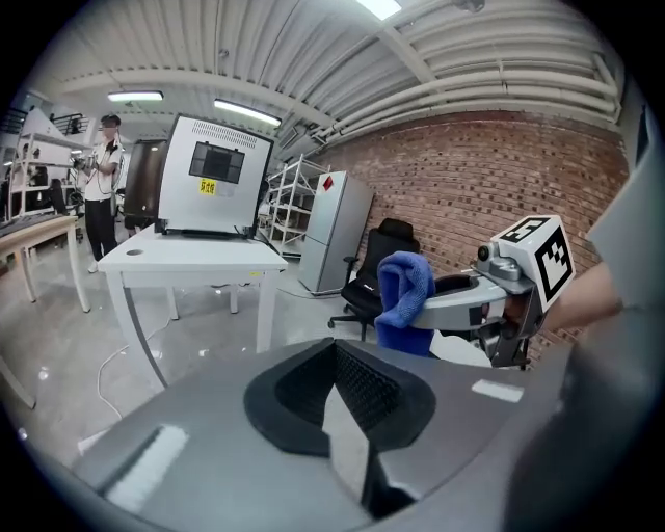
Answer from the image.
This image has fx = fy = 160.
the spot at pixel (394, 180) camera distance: 1.7 metres
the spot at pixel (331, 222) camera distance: 1.7 metres
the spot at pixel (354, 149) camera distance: 2.3 metres
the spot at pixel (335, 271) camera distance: 2.0 metres
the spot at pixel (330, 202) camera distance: 1.7 metres
